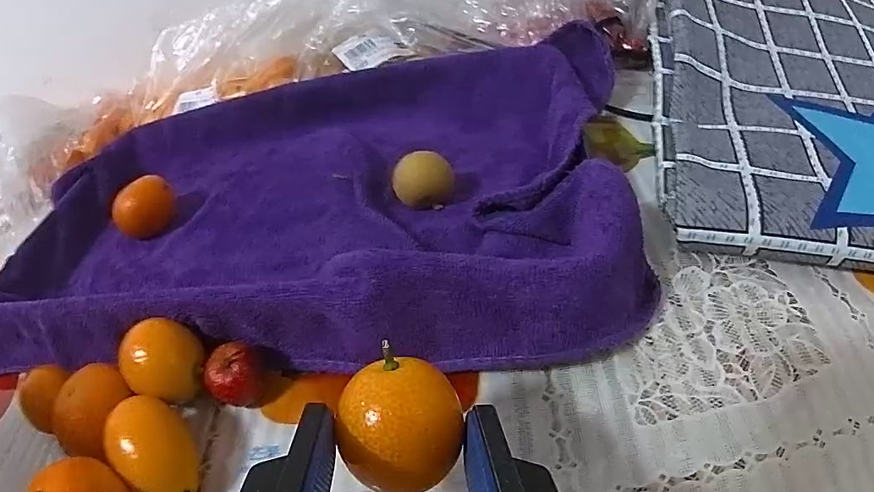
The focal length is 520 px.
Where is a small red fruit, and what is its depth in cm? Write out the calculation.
Location: (233, 373)
Opposite edges: (233, 342), (233, 405)
Size in pixels = 405 - 342 = 63 px
True size ~ 2.3 cm
Distance from the camera = focal length * true size / size in pixels = 520 * 2.3 / 63 = 19.0 cm
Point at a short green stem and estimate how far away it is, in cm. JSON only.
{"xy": [389, 362], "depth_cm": 12.1}
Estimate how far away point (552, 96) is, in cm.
25.2
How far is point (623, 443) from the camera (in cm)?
14.0
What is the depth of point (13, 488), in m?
0.175
